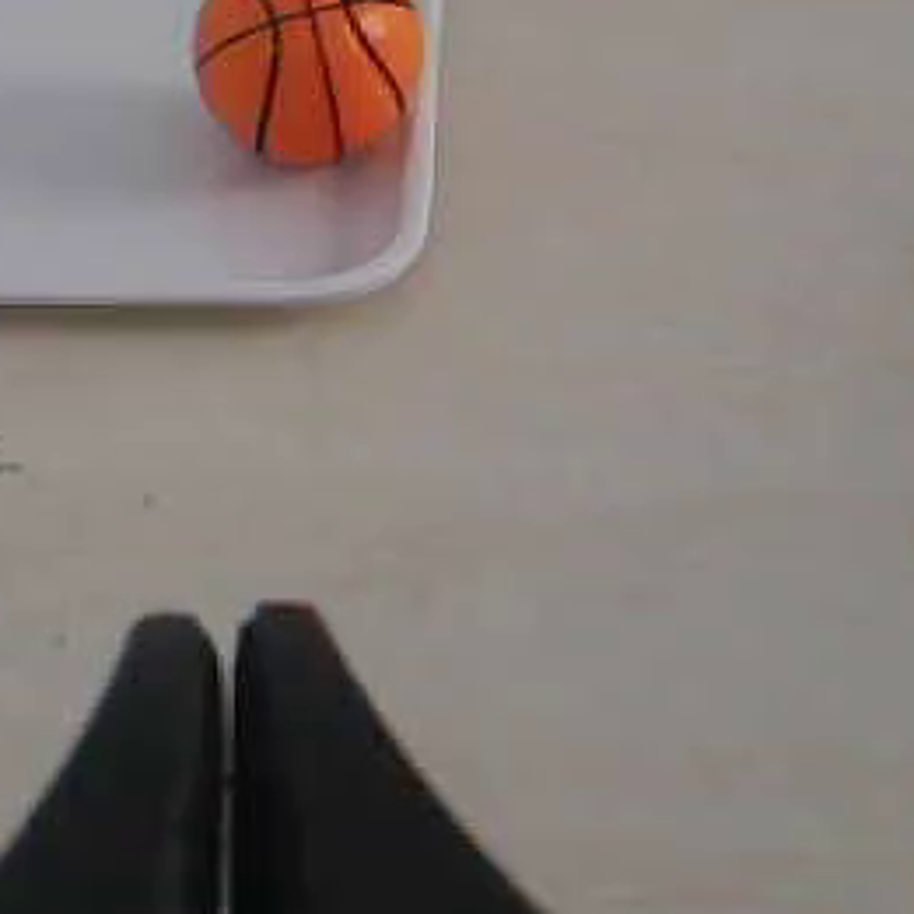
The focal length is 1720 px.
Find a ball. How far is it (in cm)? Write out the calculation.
Position in the image: (313, 50)
Edge pixels: (194, 52), (425, 52)
Size in pixels = 425 - 194 = 231 px
True size ≈ 5.8 cm
Distance from the camera = focal length * true size / size in pixels = 1720 * 5.8 / 231 = 43.2 cm
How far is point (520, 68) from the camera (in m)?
0.50
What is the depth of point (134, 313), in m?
0.42
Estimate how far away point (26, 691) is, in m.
0.33
